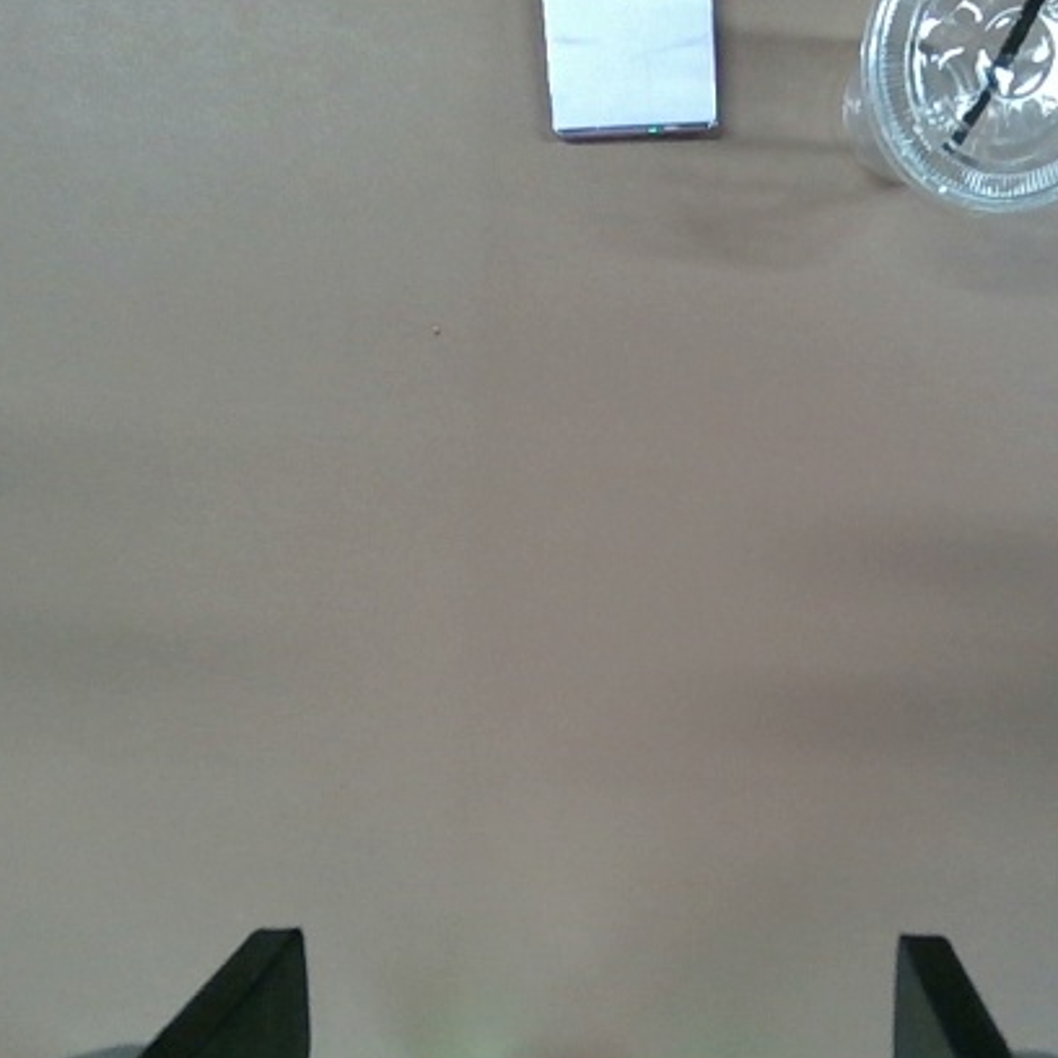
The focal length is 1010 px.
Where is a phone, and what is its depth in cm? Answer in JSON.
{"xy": [628, 32], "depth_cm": 44.2}
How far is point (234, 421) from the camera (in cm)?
50.3
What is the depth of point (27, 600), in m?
0.53
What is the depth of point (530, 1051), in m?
0.64
